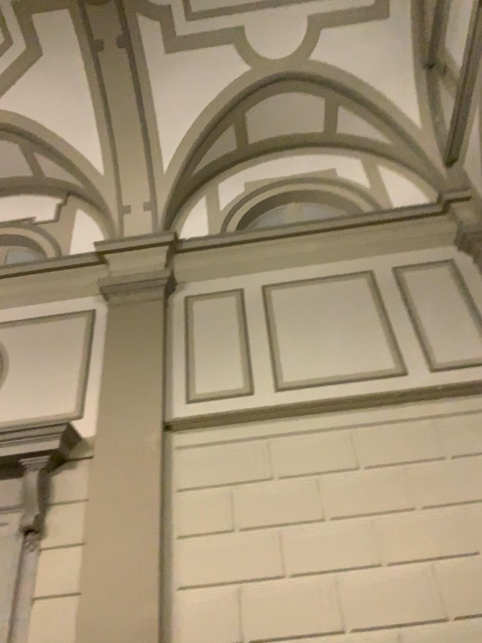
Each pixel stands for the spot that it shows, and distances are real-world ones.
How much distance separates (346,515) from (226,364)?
1.64m

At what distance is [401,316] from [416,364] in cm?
53

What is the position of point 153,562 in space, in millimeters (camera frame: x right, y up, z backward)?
(-594, -1693, -3678)

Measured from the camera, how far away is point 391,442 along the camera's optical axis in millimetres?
4133

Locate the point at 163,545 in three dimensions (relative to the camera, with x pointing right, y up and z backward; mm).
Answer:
(-554, -1660, -3881)

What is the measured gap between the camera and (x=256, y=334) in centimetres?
498

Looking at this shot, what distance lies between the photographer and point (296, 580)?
3607 millimetres

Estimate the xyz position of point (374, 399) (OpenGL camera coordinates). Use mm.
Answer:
(1093, -685, -4375)

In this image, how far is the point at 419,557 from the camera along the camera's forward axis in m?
3.59

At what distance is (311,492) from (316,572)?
21.7 inches

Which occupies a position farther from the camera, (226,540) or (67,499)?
(67,499)

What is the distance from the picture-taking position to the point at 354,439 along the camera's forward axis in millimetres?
4184

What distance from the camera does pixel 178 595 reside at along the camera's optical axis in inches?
144

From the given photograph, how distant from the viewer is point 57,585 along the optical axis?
3799 mm

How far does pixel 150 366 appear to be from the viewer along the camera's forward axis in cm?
473

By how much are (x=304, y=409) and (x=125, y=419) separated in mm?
1465

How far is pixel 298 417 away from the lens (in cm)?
437

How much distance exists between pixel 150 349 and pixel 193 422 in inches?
32.9

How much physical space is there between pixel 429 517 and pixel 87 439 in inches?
104
